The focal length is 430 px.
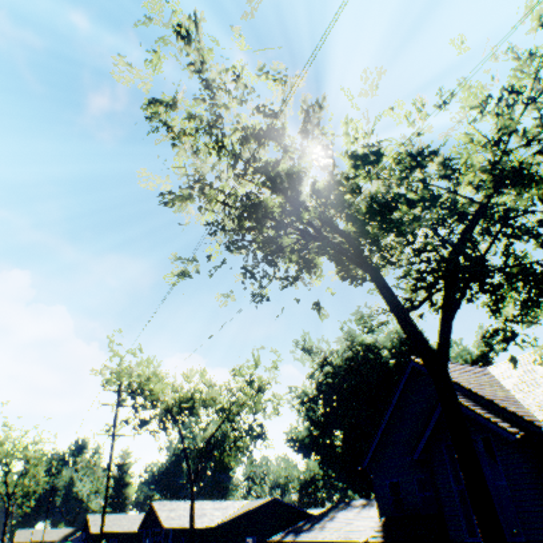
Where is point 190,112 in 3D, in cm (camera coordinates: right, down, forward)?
(-266, -513, 1340)

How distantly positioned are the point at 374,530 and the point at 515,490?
29.1 feet

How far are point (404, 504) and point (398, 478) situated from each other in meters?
1.18

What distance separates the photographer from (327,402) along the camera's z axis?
51666mm

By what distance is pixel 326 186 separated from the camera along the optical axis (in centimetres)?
1076

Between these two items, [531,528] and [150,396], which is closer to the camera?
[531,528]

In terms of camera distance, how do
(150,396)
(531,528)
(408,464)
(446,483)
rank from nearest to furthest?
(531,528)
(446,483)
(408,464)
(150,396)

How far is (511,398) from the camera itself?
19477mm

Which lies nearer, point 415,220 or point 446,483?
point 415,220

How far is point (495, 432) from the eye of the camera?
1718 cm

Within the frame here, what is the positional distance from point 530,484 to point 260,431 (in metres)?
21.4

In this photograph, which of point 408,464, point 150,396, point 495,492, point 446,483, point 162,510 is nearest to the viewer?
point 495,492

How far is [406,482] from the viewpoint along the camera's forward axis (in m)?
22.1

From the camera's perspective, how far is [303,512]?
43691mm

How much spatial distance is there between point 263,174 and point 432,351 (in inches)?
248

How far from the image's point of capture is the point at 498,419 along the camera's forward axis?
1699 cm

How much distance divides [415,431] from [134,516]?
5802cm

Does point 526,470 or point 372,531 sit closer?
point 526,470

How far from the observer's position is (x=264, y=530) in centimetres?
4115

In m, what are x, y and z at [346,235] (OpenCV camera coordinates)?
(2.45, -1.24, 14.45)

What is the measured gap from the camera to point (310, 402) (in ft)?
178

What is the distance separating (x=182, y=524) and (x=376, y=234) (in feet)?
111

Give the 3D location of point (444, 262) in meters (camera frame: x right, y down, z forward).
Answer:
(4.12, -0.25, 10.52)
